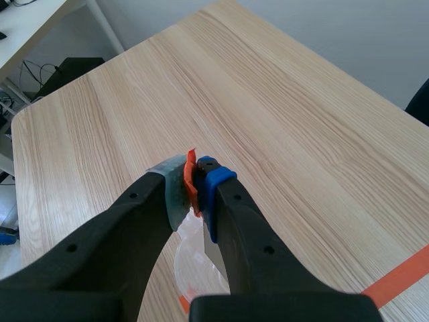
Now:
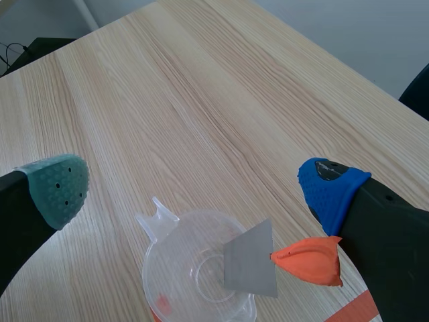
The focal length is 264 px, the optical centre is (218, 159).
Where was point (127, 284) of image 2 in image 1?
[158, 278]
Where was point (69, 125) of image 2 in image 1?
[103, 139]
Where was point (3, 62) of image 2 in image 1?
[36, 81]
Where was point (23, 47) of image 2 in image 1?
[55, 67]
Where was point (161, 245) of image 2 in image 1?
[190, 242]
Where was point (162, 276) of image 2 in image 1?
[190, 268]
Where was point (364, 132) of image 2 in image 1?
[370, 141]
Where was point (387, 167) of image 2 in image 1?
[392, 172]
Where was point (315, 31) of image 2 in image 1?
[326, 43]
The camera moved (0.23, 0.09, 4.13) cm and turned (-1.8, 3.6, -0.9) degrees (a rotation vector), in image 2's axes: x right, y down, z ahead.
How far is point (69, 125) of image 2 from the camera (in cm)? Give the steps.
Match in image 1: (103, 139)
Lens distortion: small
With the camera's turn undone = (103, 139) rotated by (1.8, -3.6, 0.9) degrees = (83, 128)
Parallax in x = 83 - 69 = 14 px
Pixels from centre = 83 - 218 = -135 px
Depth = (focal length * move right - pixels from centre * move ahead) / parallax = (264 * 0.23 - (-135) * 4.13) / 14 = (60.72 - (-557.55)) / 14 = 618.27 / 14 = 44.2 cm
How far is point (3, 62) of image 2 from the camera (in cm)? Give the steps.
Match in image 1: (36, 81)
Lens distortion: small
With the camera's turn undone = (36, 81) rotated by (1.8, -3.6, 0.9) degrees = (10, 65)
Parallax in x = 10 - 3 = 7 px, too small to triangulate
Depth by eye ~ 105.1 cm
